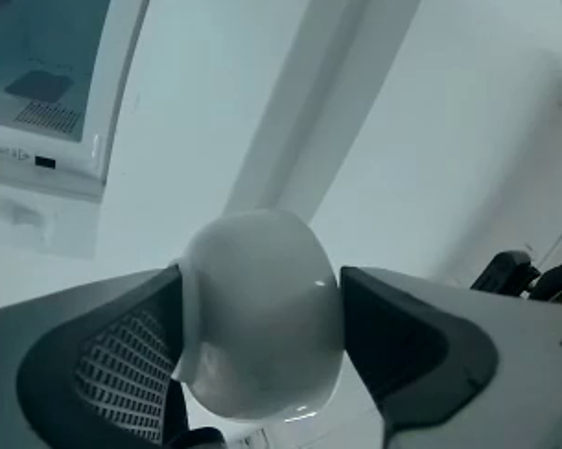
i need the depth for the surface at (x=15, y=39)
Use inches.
It's about 9.8 in away.
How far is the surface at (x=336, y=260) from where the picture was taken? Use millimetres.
Depth: 905 mm.
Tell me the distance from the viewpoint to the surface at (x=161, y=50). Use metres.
Approximately 0.413 m.
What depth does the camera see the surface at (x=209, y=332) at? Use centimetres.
Maybe 9.5 cm.
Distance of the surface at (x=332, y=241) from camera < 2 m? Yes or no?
yes
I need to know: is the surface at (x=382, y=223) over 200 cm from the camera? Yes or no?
no
